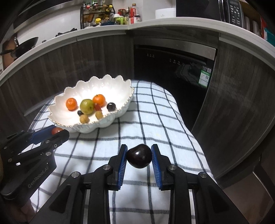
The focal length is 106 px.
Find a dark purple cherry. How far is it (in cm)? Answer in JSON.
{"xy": [139, 158], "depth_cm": 10.4}
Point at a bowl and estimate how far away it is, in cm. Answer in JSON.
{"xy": [110, 86], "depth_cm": 39.0}
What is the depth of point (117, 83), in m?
0.38
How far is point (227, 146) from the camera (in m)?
0.35
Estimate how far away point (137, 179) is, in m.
0.17
